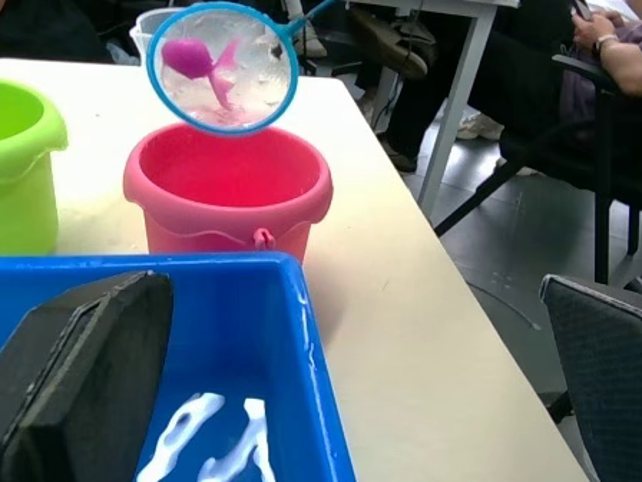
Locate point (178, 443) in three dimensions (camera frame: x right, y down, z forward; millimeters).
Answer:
(-62, 88, 245)

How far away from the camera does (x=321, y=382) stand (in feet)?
0.657

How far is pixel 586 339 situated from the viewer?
0.272ft

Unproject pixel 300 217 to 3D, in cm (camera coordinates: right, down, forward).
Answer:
(-1.0, -1.2, 29.0)

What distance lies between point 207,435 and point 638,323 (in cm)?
21.6

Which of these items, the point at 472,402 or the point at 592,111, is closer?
the point at 472,402

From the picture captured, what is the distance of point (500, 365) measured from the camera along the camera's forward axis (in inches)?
13.29

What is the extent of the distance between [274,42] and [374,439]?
20.5 centimetres

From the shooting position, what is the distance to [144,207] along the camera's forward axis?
284 mm

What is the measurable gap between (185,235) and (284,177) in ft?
0.268

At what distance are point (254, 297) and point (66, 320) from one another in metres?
0.194

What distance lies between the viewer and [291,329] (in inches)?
8.89

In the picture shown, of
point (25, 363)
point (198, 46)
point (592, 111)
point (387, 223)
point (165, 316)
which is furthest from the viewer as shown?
point (592, 111)

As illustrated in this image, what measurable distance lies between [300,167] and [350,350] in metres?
0.111

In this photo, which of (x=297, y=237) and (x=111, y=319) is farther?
(x=297, y=237)

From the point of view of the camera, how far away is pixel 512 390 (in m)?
0.321

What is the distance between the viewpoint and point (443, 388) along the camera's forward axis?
0.316m

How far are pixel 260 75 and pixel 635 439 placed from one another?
0.261 metres

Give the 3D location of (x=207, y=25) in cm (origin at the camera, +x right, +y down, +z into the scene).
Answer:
(-5.7, -10.8, 28.9)

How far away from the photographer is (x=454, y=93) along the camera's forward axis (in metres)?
1.268

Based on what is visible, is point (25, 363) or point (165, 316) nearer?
point (25, 363)

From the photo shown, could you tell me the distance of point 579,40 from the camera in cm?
116.9

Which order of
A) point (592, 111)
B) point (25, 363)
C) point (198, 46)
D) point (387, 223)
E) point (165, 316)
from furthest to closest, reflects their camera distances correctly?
1. point (592, 111)
2. point (387, 223)
3. point (198, 46)
4. point (165, 316)
5. point (25, 363)
